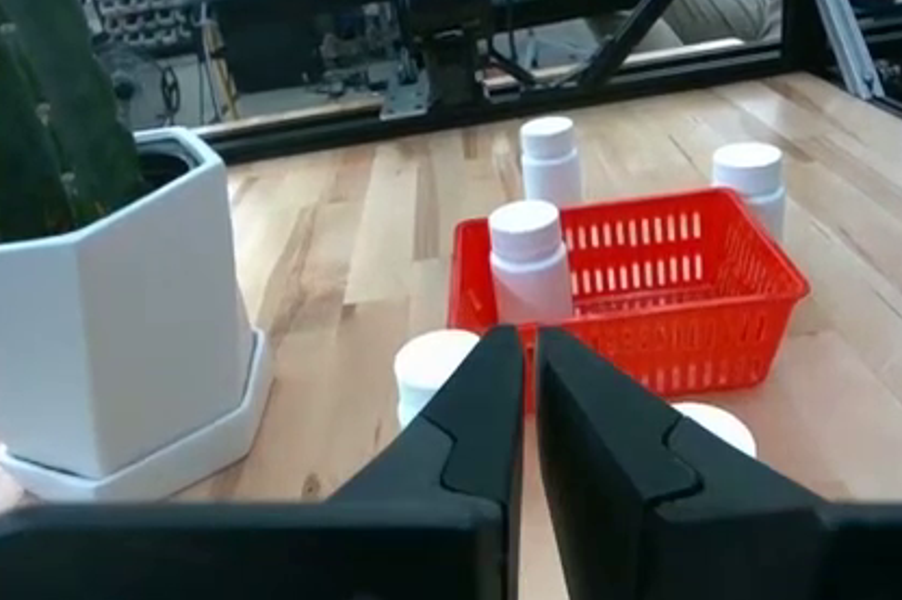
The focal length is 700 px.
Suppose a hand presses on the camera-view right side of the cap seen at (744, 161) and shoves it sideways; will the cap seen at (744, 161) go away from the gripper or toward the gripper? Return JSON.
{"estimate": "toward the gripper"}
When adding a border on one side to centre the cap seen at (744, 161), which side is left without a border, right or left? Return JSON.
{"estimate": "left"}
